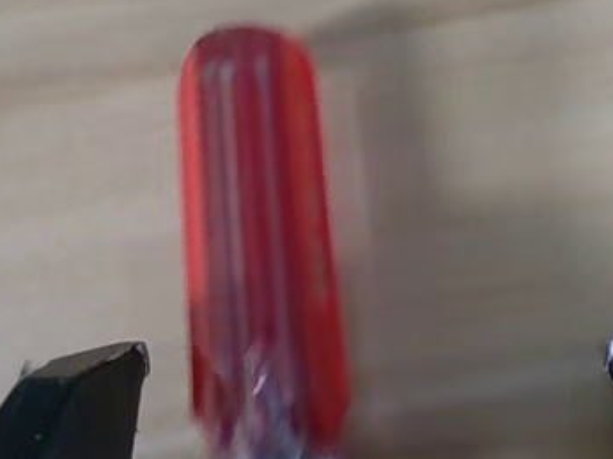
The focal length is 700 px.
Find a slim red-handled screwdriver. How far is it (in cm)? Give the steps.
Pixel: (261, 357)
Endpoints: (188, 329), (344, 317)
Apparent size = √((344 − 188)² + (329 − 317)²) = 156 px
True size ≈ 2.3 cm
Distance from the camera = focal length × true size ÷ apparent size = 700 × 2.3 ÷ 156 = 10.3 cm
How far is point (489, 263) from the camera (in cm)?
11.5
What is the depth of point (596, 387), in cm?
10.7
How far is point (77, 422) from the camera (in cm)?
7.7
